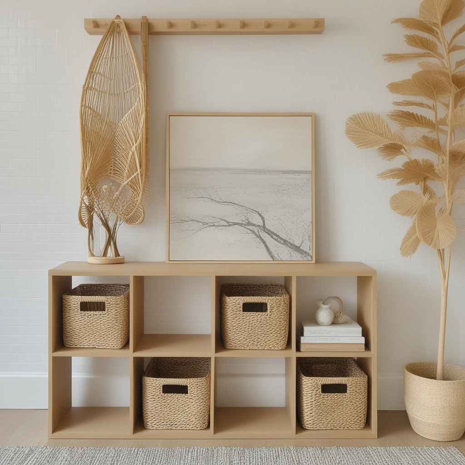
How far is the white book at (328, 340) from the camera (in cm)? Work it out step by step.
Edge pixels: (300, 339), (365, 340)
True size ≈ 32.4 cm
Size in the image = √((365 - 300)² + (340 - 339)²) = 65 px
Focal length ≈ 440 px
Distance = focal length × true size / size in the image = 440 × 32.4 / 65 = 219.3 cm
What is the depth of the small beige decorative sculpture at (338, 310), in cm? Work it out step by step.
Edge pixels: (330, 296), (342, 323)
True size ≈ 15.7 cm
Size in the image = √((342 - 330)² + (323 - 296)²) = 30 px
Distance = focal length × true size / size in the image = 440 × 15.7 / 30 = 230.3 cm
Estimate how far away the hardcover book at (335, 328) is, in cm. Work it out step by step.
Edge pixels: (302, 328), (361, 328)
True size ≈ 29.8 cm
Size in the image = 361 - 302 = 59 px
Distance = focal length × true size / size in the image = 440 × 29.8 / 59 = 222.2 cm
